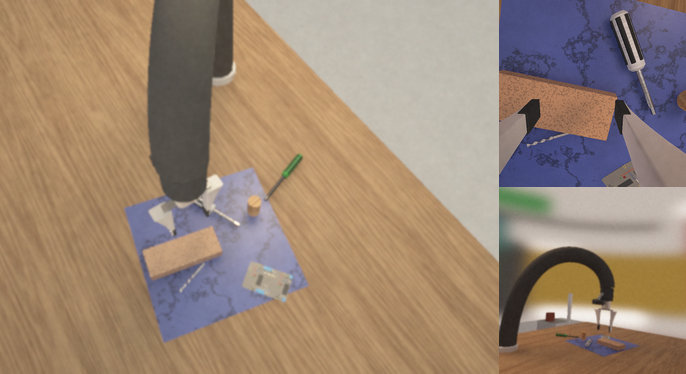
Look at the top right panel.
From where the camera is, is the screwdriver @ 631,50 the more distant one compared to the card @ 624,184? No.
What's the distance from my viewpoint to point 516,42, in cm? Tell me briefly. Relative to the camera, point 516,42 sits at a depth of 19.8 cm.
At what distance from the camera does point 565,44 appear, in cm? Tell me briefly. Looking through the camera, point 565,44 is about 20.0 cm away.
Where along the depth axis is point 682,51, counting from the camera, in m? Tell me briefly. The depth of point 682,51 is 0.205 m.
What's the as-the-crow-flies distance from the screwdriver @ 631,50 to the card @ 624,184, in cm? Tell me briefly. The segment joining the screwdriver @ 631,50 and the card @ 624,184 has a length of 19.2 cm.
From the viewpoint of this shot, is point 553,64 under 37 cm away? Yes.
